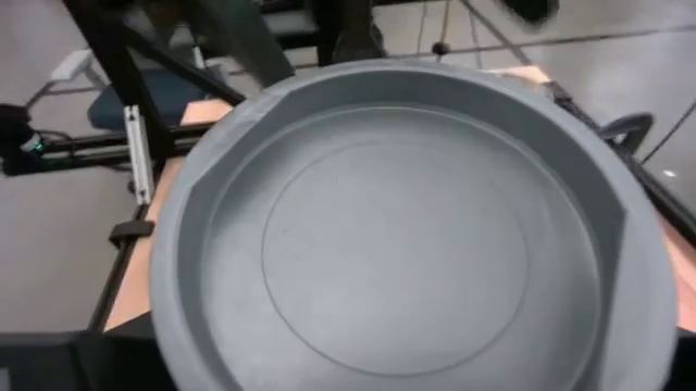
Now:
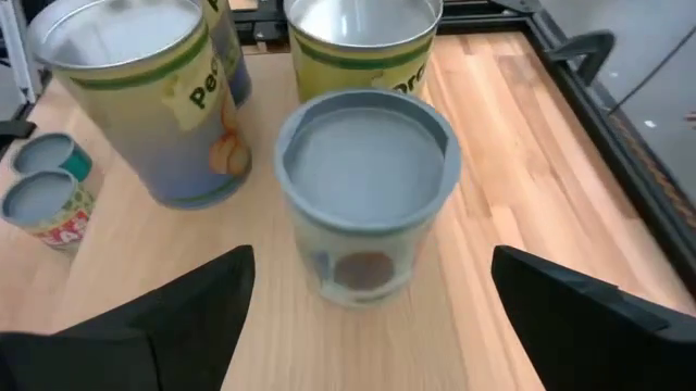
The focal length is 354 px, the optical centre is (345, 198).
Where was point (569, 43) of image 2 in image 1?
[612, 123]
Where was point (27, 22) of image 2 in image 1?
[144, 135]
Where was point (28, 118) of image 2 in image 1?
[146, 218]
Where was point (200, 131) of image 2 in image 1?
hidden
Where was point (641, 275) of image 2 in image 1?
out of view
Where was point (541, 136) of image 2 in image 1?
hidden
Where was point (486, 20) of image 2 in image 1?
hidden
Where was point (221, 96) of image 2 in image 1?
hidden
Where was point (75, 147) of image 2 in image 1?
hidden
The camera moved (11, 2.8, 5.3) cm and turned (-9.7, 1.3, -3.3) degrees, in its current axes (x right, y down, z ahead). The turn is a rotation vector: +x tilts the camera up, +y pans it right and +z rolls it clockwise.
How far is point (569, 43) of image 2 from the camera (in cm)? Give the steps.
Match in image 1: (612, 123)
Lens distortion: small
Without the rotation = (612, 123) rotated by (9.7, -1.3, 3.3) degrees = (618, 76)
Parallax in x = 618 - 569 = 49 px
Pixels from centre = 618 - 345 = 273 px
Depth = (focal length * move right - pixels from centre * move ahead) / parallax = (354 * 11 - 273 * 5.3) / 49 = (3894 - 1446.9) / 49 = 2447.1 / 49 = 49.9 cm
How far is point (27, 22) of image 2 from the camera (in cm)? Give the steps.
Match in image 1: (144, 135)
Lens distortion: small
Without the rotation = (144, 135) rotated by (9.7, -1.3, 3.3) degrees = (129, 57)
Parallax in x = 129 - 27 = 102 px
Pixels from centre = 129 - 345 = -216 px
Depth = (focal length * move right - pixels from centre * move ahead) / parallax = (354 * 11 - (-216) * 5.3) / 102 = (3894 - (-1144.8)) / 102 = 5038.8 / 102 = 49.4 cm
